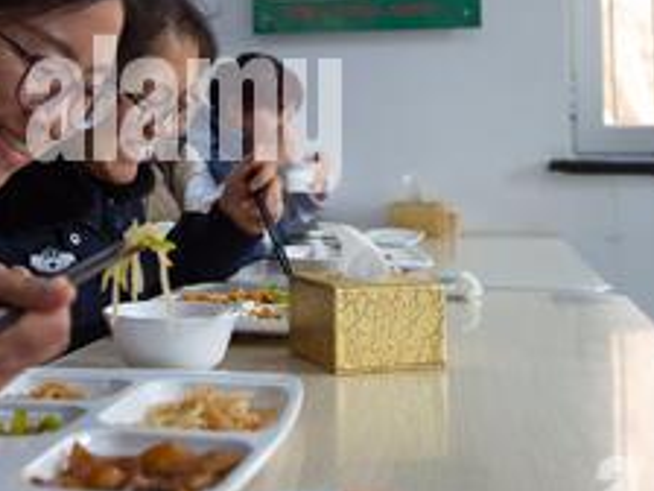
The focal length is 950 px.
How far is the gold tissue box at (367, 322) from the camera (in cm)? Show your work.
Edge pixels: (288, 321), (446, 328)
True span ≈ 16.6 cm
Span in pixels = √((446 − 288)² + (328 − 321)²) = 158 px
Distance = focal length × true span / span in pixels = 950 × 16.6 / 158 = 99.8 cm
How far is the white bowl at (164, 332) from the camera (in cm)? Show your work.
Edge pixels: (105, 314), (237, 320)
True span ≈ 13.5 cm
Span in pixels = √((237 − 105)² + (320 − 314)²) = 132 px
Distance = focal length × true span / span in pixels = 950 × 13.5 / 132 = 97.2 cm
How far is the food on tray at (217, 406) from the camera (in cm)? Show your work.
Edge pixels: (149, 409), (275, 414)
True span ≈ 10.5 cm
Span in pixels = √((275 − 149)² + (414 − 409)²) = 126 px
Distance = focal length × true span / span in pixels = 950 × 10.5 / 126 = 79.2 cm
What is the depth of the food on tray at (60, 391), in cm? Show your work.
Edge pixels: (27, 392), (86, 392)
True span ≈ 5.3 cm
Span in pixels = 86 − 27 = 59 px
Distance = focal length × true span / span in pixels = 950 × 5.3 / 59 = 85.3 cm
